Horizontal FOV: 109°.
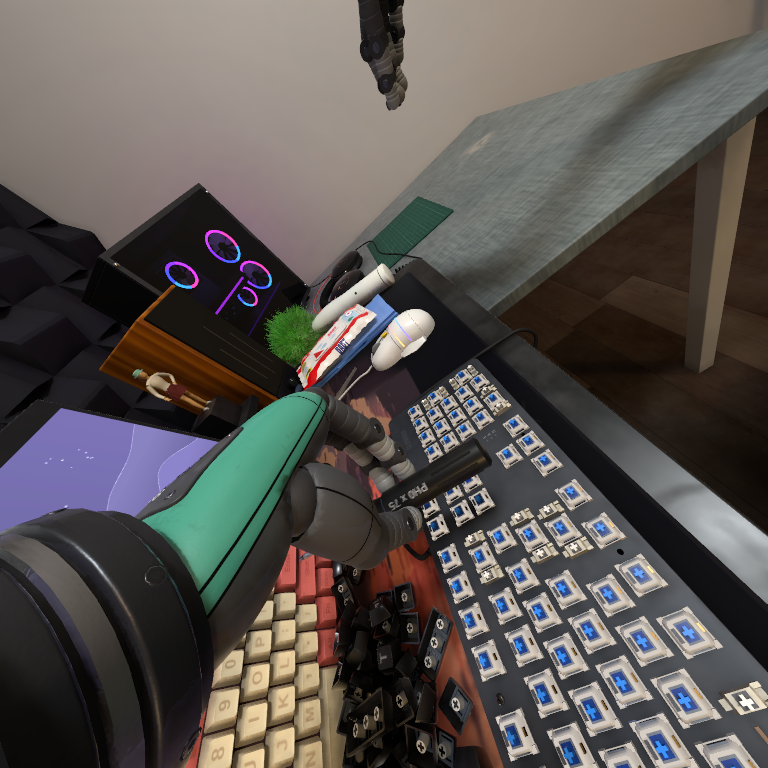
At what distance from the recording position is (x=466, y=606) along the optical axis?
189 mm

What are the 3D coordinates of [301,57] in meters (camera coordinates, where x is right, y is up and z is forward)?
(-0.244, 0.967, 0.813)

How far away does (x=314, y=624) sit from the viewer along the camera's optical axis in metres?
0.235

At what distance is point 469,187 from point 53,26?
3.672ft

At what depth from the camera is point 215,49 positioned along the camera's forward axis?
2.521 feet

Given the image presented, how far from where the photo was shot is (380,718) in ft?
0.551

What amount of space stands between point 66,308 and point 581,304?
5.581ft

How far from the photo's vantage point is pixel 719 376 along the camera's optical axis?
0.752 m

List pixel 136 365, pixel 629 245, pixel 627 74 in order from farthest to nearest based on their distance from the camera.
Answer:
pixel 629 245, pixel 627 74, pixel 136 365

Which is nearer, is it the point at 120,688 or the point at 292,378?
the point at 120,688

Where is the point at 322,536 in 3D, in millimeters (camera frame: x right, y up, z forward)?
(-21, -51, 92)

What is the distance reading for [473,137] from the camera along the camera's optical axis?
2.801 feet

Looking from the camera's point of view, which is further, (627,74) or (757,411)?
(757,411)

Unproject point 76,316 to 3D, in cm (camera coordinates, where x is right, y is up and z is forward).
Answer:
(-81.7, 17.9, 73.0)

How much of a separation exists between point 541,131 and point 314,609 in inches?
36.14

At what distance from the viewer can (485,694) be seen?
161 mm

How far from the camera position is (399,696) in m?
0.175

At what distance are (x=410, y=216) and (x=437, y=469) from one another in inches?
33.62

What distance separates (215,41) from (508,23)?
0.890 m

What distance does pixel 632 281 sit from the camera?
1049 mm

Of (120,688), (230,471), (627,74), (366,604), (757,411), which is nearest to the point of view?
(120,688)

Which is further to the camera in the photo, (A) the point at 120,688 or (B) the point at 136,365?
(B) the point at 136,365

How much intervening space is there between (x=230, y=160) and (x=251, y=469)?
4.005 feet
